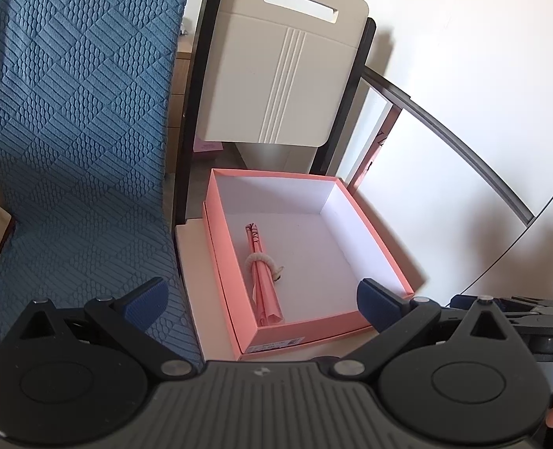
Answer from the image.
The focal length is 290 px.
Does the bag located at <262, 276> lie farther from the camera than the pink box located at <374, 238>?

nope

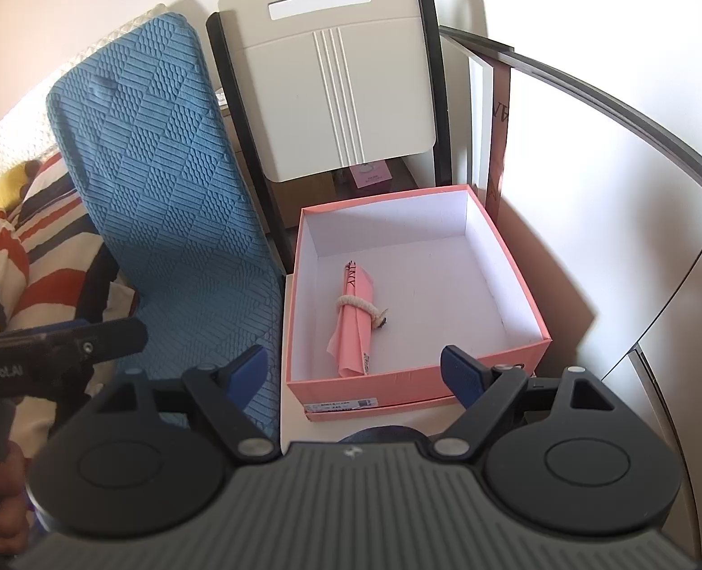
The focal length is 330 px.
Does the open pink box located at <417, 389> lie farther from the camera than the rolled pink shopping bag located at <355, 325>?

nope

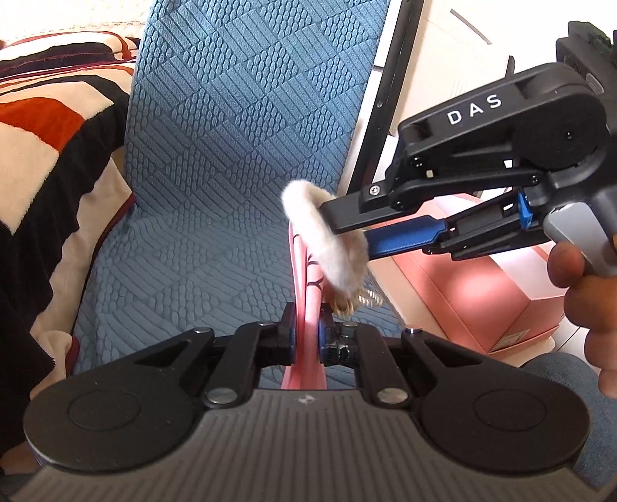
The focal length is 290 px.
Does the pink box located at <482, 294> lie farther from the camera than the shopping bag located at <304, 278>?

yep

